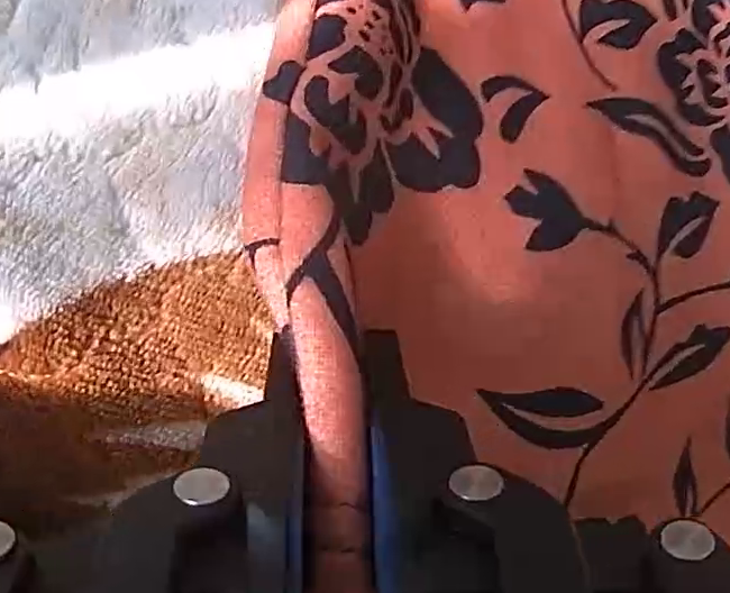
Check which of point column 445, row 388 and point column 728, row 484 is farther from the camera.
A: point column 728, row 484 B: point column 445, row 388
A
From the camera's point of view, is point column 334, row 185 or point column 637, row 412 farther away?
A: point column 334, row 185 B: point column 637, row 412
B
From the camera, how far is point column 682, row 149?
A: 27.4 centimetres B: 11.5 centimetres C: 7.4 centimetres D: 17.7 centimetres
D
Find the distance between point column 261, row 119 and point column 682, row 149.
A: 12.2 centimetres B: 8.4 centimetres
A
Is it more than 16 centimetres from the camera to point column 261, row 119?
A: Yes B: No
B
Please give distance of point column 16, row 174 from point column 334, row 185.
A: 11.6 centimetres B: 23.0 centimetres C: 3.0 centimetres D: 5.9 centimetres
D
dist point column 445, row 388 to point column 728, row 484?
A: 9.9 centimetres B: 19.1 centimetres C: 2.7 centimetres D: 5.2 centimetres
A
